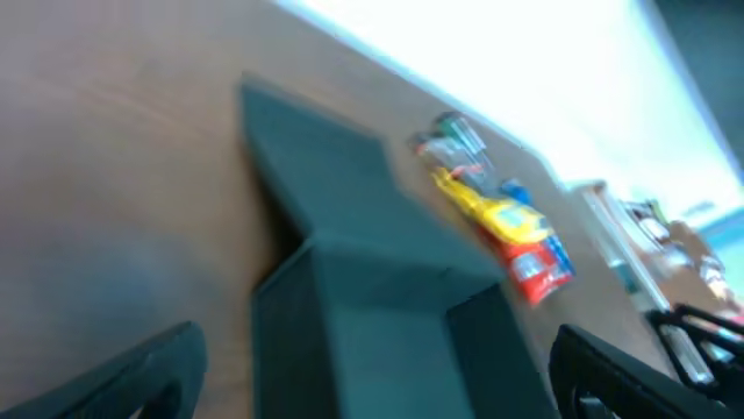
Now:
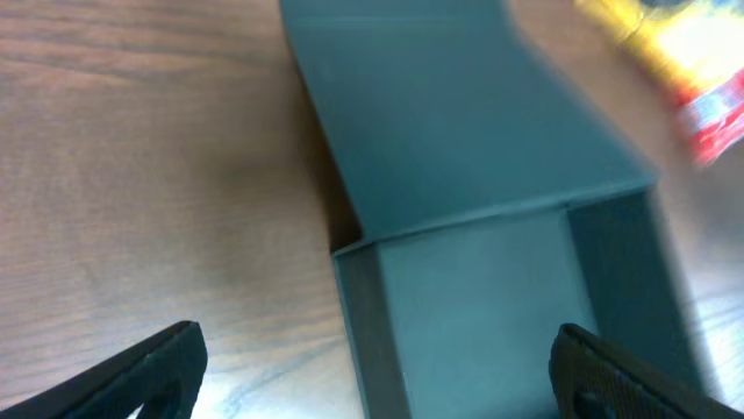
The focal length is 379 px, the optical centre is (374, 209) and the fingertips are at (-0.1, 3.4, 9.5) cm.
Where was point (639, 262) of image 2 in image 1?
[505, 342]
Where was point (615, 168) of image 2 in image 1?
[477, 259]
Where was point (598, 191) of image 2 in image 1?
[468, 268]
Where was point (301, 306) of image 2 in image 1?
[213, 340]
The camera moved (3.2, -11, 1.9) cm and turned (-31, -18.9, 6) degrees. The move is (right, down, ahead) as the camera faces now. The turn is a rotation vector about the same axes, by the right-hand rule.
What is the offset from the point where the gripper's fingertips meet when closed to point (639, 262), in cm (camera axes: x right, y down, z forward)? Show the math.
Same point in image 1: (505, 342)
Lens distortion: small
Without the rotation = (505, 342) rotated by (31, 18.9, -6) degrees = (669, 110)
Disparity in y = 110 - 262 = -152 px
Pixels from centre = 110 - 209 = -99 px
Depth = (focal length · move down - pixels from centre · move ahead) / disparity = (379 · (-11) - (-99) · 1.9) / (-152) = (-4169 - (-188.1)) / (-152) = -3980.9 / (-152) = 26.2 cm
Right of the camera ≈ 18.6 cm
Down from the camera ≈ 3.7 cm
Offset = (right, down, depth) - fingertips = (18.6, 3.7, 26.2) - (-0.1, 3.4, 9.5) = (18.7, 0.3, 16.7) cm
Between the fingers? no
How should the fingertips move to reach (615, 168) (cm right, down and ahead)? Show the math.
Same point in image 1: (477, 259)
Lens distortion: small
Without the rotation = (477, 259) rotated by (31, 18.9, -6) degrees = (647, 9)
Disparity in y = 9 - 168 = -159 px
Pixels from centre = 9 - 209 = -200 px
Depth = (focal length · move down - pixels from centre · move ahead) / disparity = (379 · (-11) - (-200) · 1.9) / (-159) = (-4169 - (-380)) / (-159) = -3789 / (-159) = 23.8 cm
Right of the camera ≈ 15.3 cm
Down from the camera ≈ -2.6 cm
Offset = (right, down, depth) - fingertips = (15.3, -2.6, 23.8) - (-0.1, 3.4, 9.5) = (15.4, -6.0, 14.3) cm
Between the fingers? no
